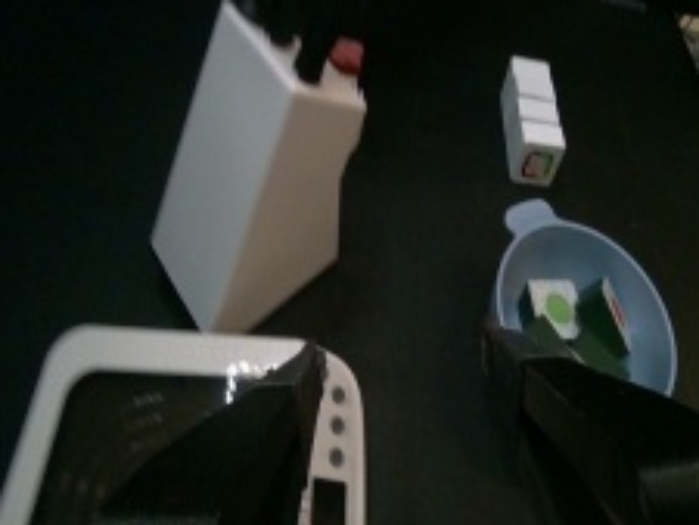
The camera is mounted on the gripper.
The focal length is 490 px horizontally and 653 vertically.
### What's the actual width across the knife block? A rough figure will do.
10cm.

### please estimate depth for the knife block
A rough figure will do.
27cm.

